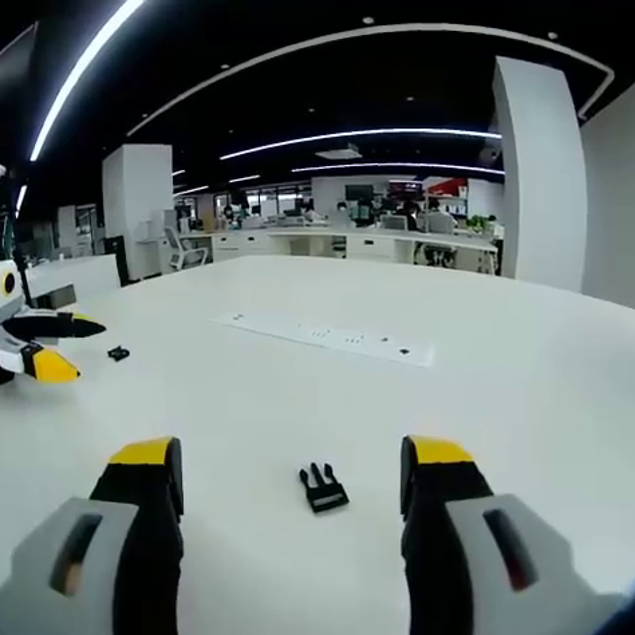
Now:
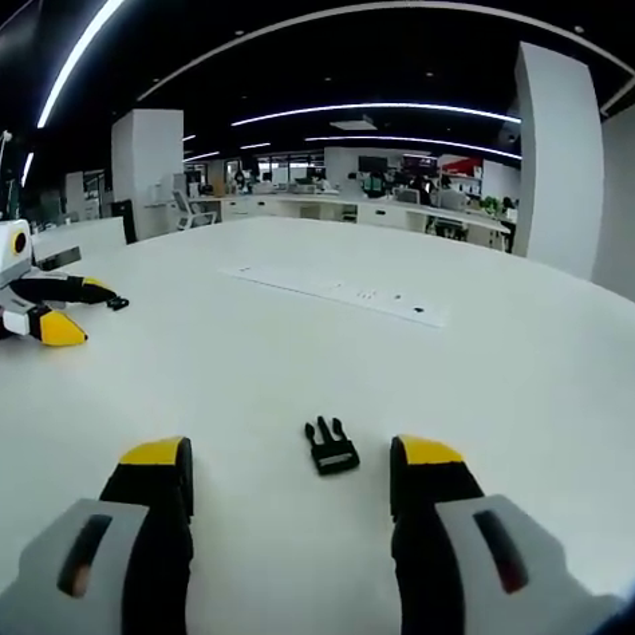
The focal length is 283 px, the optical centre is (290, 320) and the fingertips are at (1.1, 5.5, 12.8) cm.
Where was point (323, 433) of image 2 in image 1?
[316, 477]
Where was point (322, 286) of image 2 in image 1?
[312, 332]
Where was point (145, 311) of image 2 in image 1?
[140, 358]
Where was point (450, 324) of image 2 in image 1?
[436, 362]
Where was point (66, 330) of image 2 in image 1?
[59, 367]
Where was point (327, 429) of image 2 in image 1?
[319, 474]
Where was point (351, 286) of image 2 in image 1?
[340, 330]
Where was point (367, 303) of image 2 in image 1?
[356, 348]
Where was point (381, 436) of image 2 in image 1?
[368, 482]
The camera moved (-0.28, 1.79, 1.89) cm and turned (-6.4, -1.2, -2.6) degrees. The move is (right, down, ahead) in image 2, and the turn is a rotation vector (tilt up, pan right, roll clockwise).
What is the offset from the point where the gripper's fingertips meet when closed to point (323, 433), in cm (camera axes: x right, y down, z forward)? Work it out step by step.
Same point in image 1: (316, 477)
Lens distortion: too large to triangulate
Estimated depth ~ 13.2 cm
Right of the camera ~ 1.6 cm
Down from the camera ~ 5.6 cm
Offset = (right, down, depth) - fingertips = (1.6, 5.6, 13.2) - (1.1, 5.5, 12.8) = (0.5, 0.1, 0.4) cm
Between the fingers? yes
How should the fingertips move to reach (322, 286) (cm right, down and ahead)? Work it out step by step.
Same point in image 1: (312, 332)
Lens distortion: too large to triangulate
Estimated depth ~ 34.7 cm
Right of the camera = (x - centre x) * depth / focal length = (322 - 290) * 34.7 / 283 = 3.9 cm
Down from the camera = (y - centre y) * depth / focal length = (286 - 320) * 34.7 / 283 = -4.2 cm
Offset = (right, down, depth) - fingertips = (3.9, -4.2, 34.7) - (1.1, 5.5, 12.8) = (2.8, -9.7, 21.9) cm
Between the fingers? no
